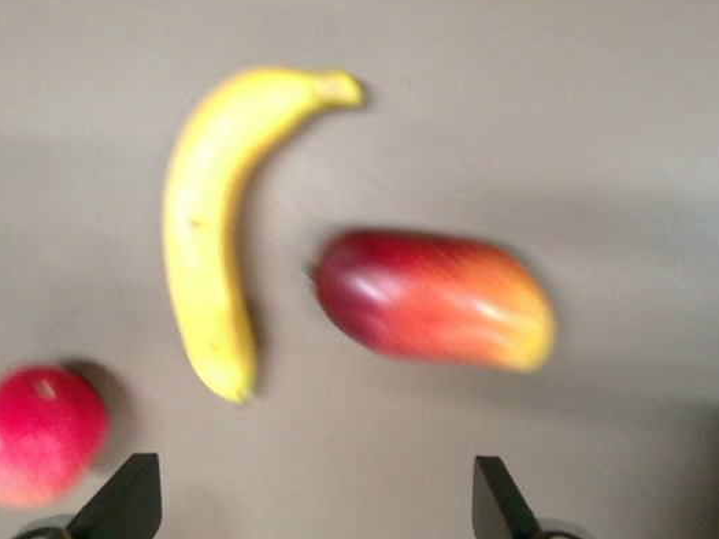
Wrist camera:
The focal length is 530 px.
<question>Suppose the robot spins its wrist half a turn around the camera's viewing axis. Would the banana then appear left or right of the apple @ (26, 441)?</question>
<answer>left</answer>
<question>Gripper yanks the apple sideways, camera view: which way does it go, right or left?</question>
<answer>right</answer>
